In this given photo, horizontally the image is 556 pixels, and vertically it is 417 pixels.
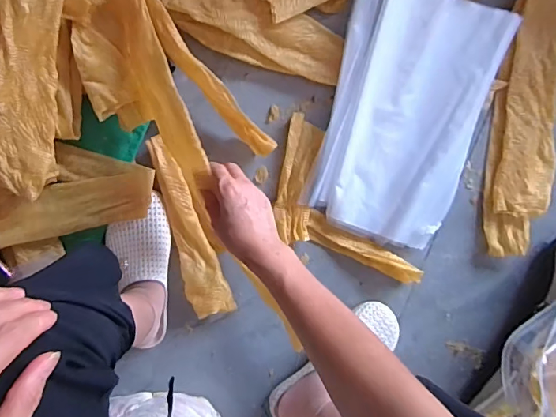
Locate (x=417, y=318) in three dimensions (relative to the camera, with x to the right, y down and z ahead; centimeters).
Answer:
(21.0, 17.3, 77.6)

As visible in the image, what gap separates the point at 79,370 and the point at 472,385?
0.68 meters

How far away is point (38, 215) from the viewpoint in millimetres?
596

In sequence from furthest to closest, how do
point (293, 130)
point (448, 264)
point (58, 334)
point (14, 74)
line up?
point (448, 264) > point (293, 130) > point (14, 74) > point (58, 334)

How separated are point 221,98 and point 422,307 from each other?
0.45 m

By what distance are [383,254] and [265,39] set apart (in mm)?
359

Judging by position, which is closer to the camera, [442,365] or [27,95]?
[27,95]

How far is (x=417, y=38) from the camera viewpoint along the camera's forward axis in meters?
0.67

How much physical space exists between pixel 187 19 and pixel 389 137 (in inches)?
12.91

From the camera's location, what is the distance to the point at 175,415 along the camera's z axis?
61.4 cm

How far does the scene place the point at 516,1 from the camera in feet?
2.29

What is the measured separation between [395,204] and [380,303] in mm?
154

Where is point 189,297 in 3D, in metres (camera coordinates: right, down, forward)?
(-0.136, 0.134, 0.674)

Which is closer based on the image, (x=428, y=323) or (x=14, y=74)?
(x=14, y=74)

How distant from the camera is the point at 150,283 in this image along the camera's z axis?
61.1cm

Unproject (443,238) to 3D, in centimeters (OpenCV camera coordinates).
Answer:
(24.3, 4.5, 76.1)

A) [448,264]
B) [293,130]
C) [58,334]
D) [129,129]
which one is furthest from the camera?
[448,264]

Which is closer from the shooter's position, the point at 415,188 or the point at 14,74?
the point at 14,74

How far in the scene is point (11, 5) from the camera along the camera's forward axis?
19.55 inches

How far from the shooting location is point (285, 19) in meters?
0.63

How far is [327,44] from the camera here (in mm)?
661

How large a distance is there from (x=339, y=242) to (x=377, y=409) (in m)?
0.36

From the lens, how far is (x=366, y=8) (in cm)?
64.6
